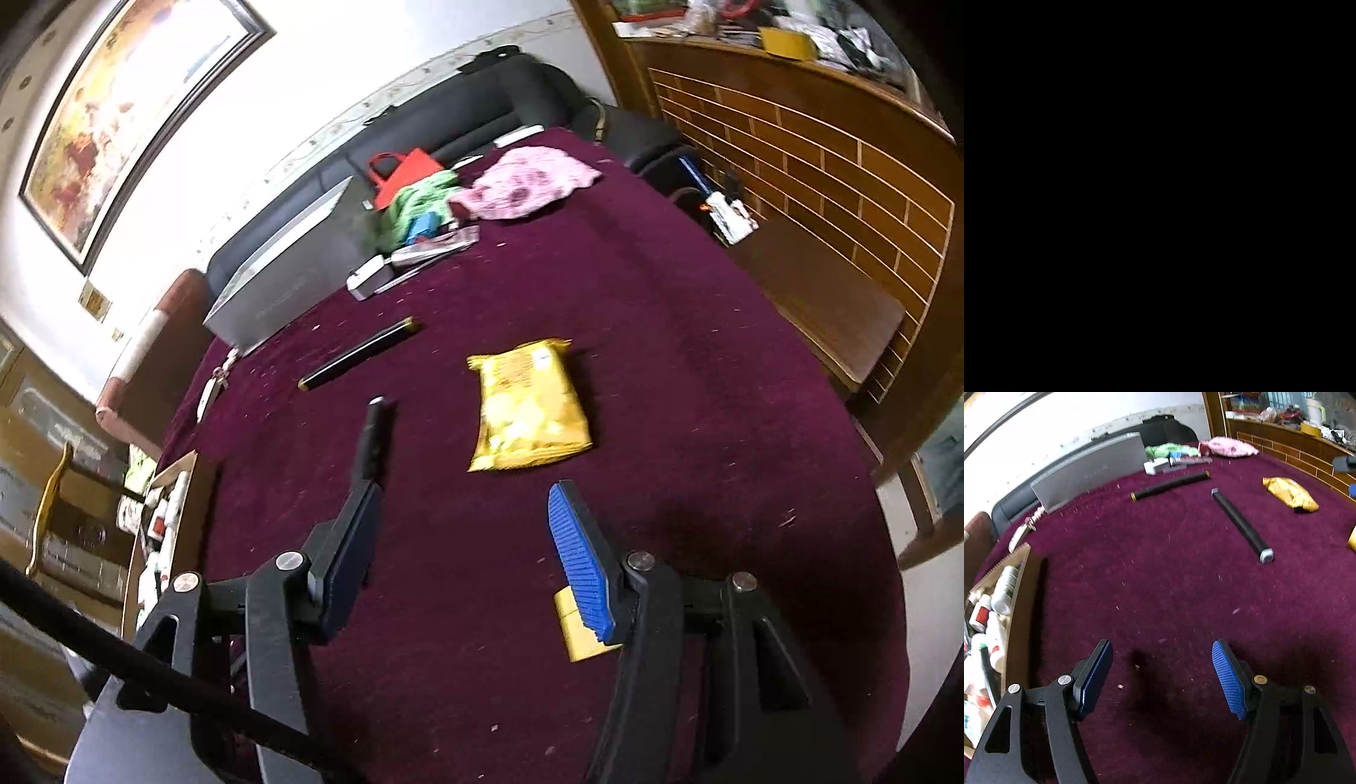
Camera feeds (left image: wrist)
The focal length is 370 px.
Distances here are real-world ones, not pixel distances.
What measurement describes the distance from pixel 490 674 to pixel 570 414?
0.14 meters

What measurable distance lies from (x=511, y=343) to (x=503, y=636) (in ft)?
0.63

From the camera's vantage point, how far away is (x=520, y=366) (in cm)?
21.4

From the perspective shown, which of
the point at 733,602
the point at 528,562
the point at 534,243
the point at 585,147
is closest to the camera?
the point at 733,602

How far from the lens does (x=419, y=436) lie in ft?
0.85

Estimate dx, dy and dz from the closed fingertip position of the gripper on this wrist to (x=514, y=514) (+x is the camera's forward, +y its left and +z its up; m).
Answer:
(0.064, -0.026, -0.028)

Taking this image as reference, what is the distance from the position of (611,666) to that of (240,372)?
23.56 inches

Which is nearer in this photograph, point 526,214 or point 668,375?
point 668,375

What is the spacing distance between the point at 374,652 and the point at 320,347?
0.33m

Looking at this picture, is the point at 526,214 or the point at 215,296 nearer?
the point at 526,214

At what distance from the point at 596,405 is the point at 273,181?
1.78m

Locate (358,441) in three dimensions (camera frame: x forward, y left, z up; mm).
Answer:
(288, 84, -36)

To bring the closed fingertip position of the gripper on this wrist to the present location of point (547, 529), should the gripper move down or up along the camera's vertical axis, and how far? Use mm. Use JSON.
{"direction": "down", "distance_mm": 32}

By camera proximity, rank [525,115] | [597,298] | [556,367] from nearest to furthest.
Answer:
[556,367] < [597,298] < [525,115]

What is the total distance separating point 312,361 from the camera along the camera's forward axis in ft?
1.32

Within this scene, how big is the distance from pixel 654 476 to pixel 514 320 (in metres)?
0.16

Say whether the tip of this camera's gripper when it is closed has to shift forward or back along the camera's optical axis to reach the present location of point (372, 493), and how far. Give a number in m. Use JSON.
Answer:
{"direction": "back", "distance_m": 0.025}

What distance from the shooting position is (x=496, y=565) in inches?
7.14

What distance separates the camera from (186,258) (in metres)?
1.51

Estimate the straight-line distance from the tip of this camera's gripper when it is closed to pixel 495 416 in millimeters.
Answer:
82

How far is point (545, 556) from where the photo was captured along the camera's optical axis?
0.565ft

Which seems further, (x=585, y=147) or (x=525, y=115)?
(x=525, y=115)

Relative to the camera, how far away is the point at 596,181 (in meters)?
0.32

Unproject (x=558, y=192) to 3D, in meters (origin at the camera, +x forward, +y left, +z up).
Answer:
(0.327, -0.096, 0.205)

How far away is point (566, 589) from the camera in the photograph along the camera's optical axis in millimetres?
139

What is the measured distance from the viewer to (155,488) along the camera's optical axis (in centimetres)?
43.4

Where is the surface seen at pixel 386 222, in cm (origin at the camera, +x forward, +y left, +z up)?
(49.7, 11.2, 25.3)
